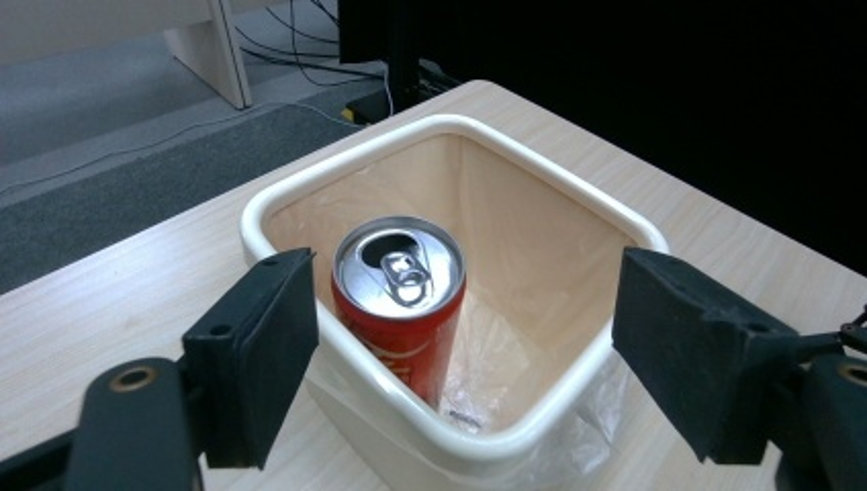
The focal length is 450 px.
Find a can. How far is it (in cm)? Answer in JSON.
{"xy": [399, 279], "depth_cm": 17.8}
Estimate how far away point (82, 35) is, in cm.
119.5
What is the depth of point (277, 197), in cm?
20.6
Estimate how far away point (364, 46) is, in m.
1.55
